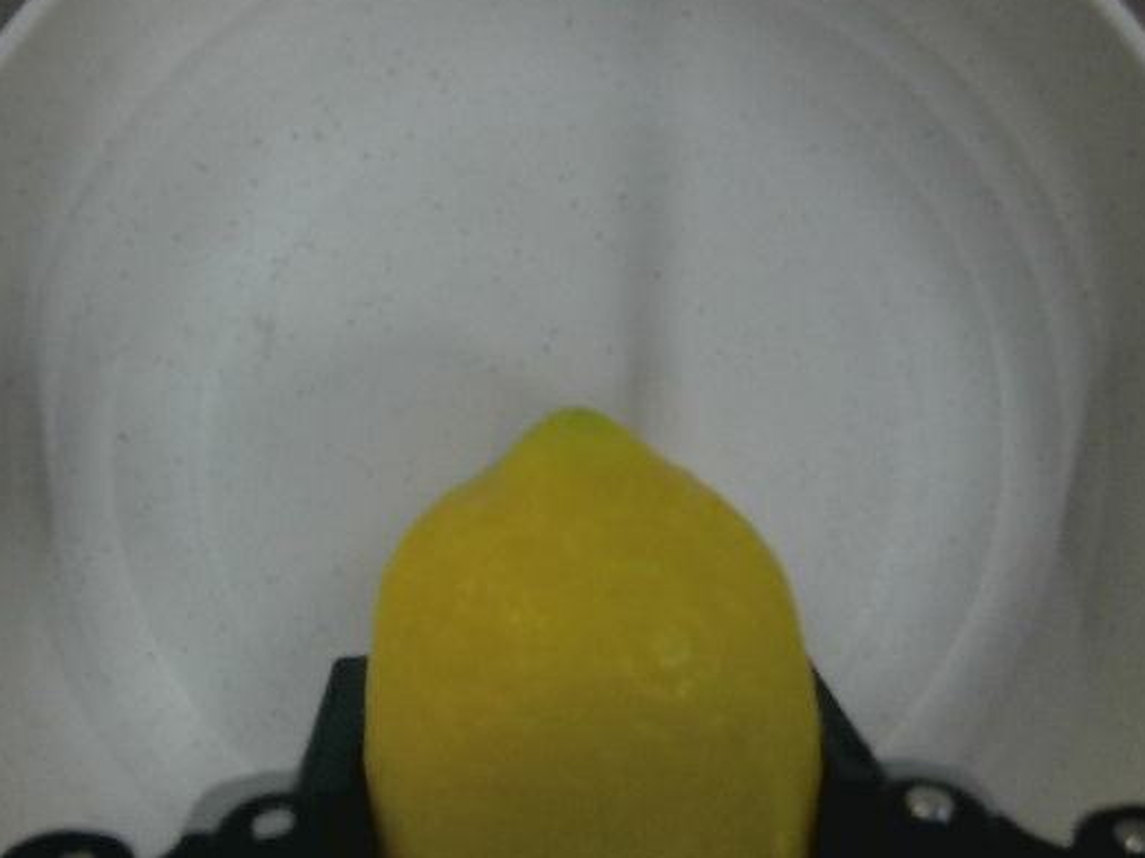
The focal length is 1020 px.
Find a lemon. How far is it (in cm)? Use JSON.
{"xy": [592, 695], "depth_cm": 11.1}
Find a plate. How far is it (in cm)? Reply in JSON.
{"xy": [426, 129], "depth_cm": 15.5}
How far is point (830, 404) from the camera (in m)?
0.16
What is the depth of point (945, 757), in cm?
16.5
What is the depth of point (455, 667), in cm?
11.7
